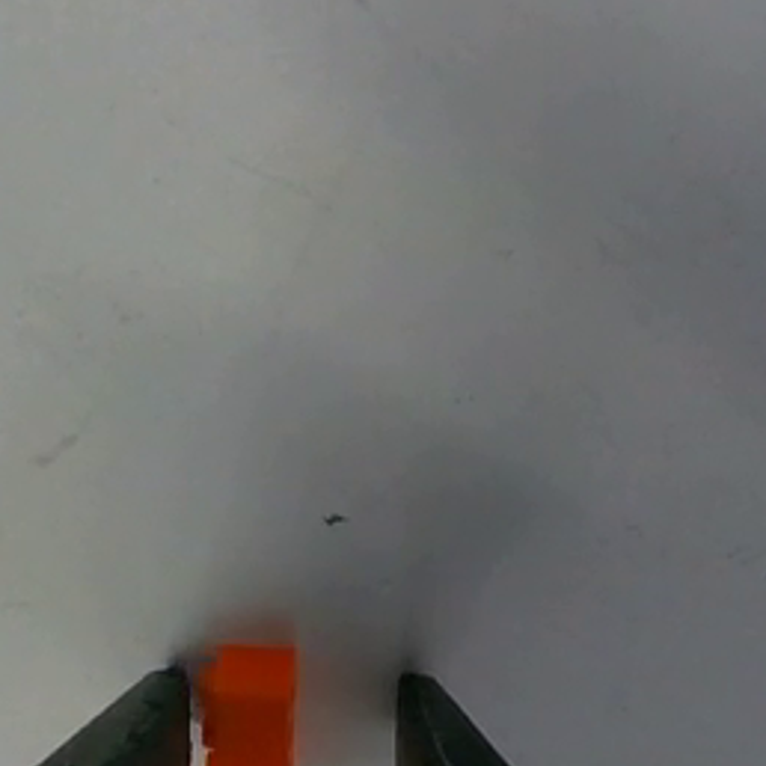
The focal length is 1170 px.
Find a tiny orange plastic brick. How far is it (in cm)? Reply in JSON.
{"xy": [250, 722], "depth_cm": 15.1}
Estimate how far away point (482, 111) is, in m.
0.100
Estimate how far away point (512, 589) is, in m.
0.137
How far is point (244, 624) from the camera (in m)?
0.143
